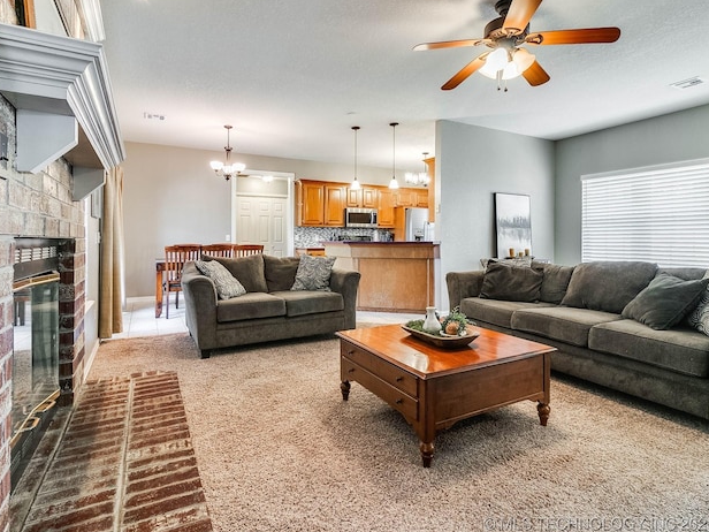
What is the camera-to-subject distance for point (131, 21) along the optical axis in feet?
9.07

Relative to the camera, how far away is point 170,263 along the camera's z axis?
4.94 m

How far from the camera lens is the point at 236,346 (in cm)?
346

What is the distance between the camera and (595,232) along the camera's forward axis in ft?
19.4

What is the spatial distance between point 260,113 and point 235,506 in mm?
4540

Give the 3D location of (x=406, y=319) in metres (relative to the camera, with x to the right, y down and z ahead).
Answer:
(0.70, 0.71, 4.99)

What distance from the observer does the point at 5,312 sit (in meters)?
1.10

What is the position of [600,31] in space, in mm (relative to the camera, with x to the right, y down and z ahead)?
(1504, -1436, 2291)

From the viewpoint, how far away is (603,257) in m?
5.80

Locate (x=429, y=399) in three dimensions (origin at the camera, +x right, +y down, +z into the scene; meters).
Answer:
(0.34, 0.59, 1.67)

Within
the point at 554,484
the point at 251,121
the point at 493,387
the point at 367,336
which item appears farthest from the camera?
the point at 251,121

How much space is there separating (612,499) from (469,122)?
4889 millimetres

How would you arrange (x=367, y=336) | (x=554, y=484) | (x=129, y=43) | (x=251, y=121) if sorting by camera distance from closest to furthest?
(x=554, y=484), (x=367, y=336), (x=129, y=43), (x=251, y=121)

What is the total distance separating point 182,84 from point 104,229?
172cm

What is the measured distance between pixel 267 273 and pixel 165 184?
3521mm

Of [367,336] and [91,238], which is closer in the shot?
[367,336]

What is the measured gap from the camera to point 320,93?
4.17 meters

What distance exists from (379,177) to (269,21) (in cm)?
585

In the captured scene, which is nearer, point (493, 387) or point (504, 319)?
point (493, 387)

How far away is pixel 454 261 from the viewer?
539 cm

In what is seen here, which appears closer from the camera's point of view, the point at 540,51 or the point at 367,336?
the point at 367,336

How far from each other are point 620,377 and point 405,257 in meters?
3.16

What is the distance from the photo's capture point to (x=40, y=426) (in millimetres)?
1837
